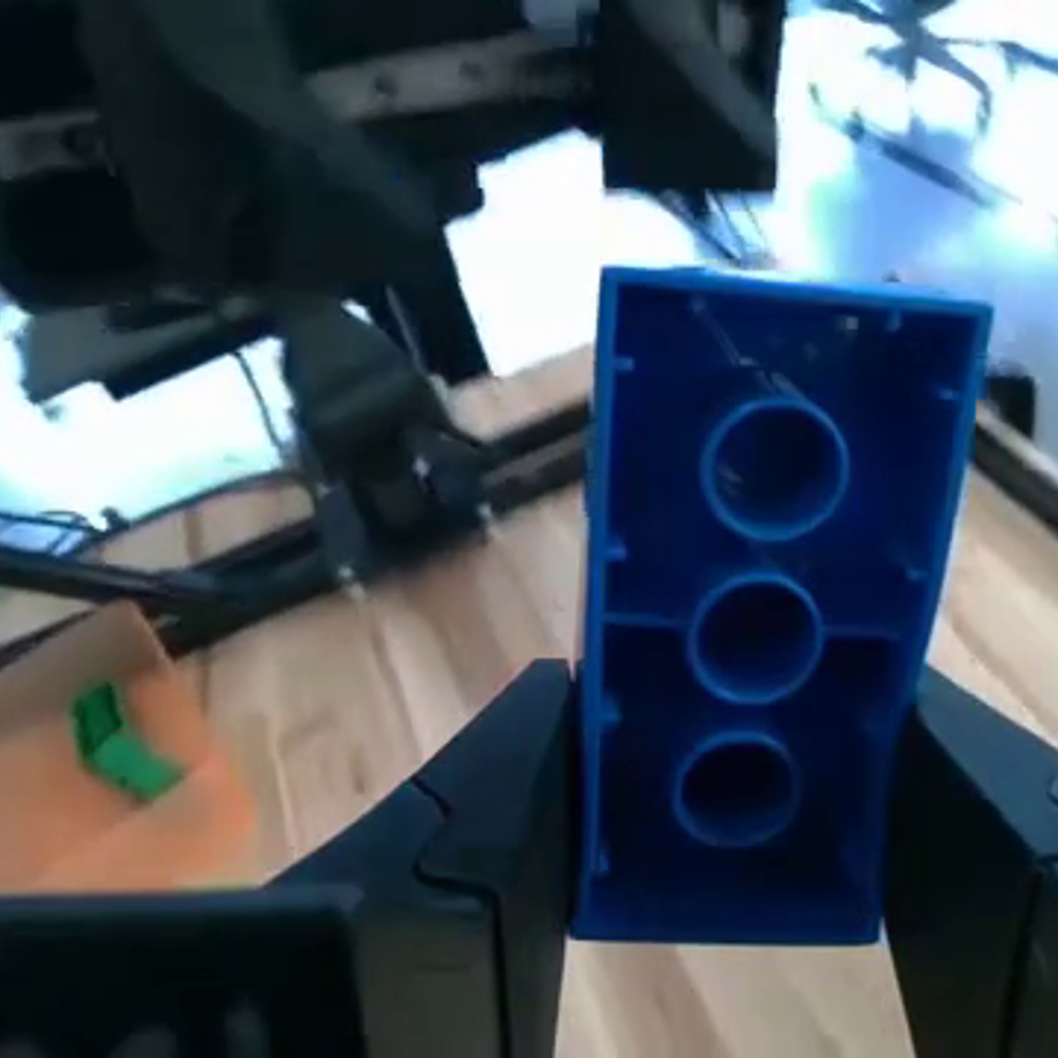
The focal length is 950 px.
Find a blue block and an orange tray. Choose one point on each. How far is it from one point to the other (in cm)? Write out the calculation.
Blue block: at (786, 392), depth ≈ 8.3 cm
Orange tray: at (16, 762), depth ≈ 59.0 cm
Difference in the image plane ≈ 42.1 cm
Depth difference = 59.0 - 8.3 = 50.7 cm
Distance = √(difference in the image plane² + depth difference²) = √(42.1² + 50.7²) = 65.9 cm
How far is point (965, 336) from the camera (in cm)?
8.2
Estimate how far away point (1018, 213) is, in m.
2.572
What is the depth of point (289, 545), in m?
0.708
